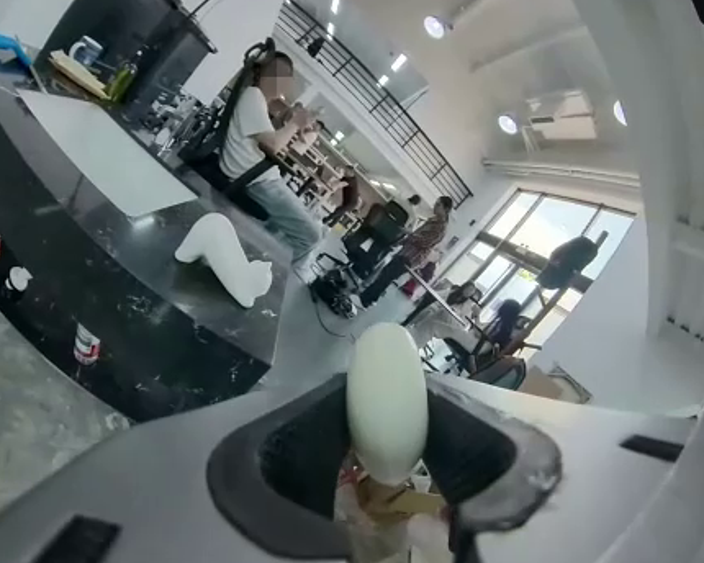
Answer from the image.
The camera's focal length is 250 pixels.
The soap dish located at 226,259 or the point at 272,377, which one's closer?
soap dish located at 226,259
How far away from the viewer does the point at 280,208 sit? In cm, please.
135
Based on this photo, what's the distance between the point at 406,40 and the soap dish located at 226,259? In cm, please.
760
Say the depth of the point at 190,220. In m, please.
0.44
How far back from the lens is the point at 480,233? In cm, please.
624
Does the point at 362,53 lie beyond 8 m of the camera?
no
